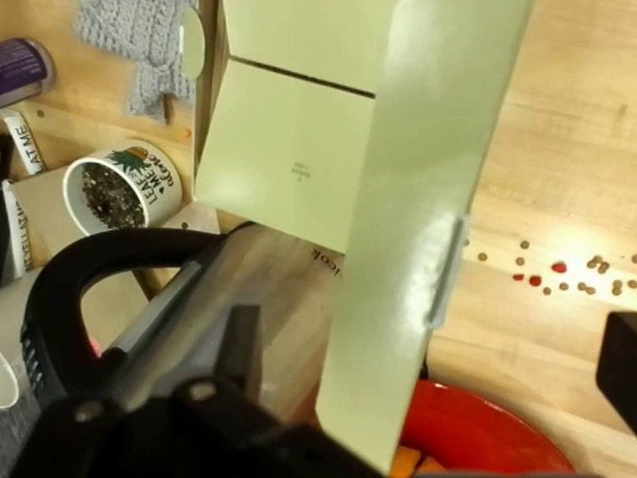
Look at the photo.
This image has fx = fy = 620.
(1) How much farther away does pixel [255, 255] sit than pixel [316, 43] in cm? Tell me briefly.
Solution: 21.3 centimeters.
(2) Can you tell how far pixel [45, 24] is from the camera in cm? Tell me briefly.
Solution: 50.2 centimeters from the camera.
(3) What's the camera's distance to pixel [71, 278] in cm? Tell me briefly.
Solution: It's about 41.0 centimeters away.
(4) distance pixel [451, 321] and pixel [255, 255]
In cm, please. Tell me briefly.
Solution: About 15.9 centimeters, straight-line.
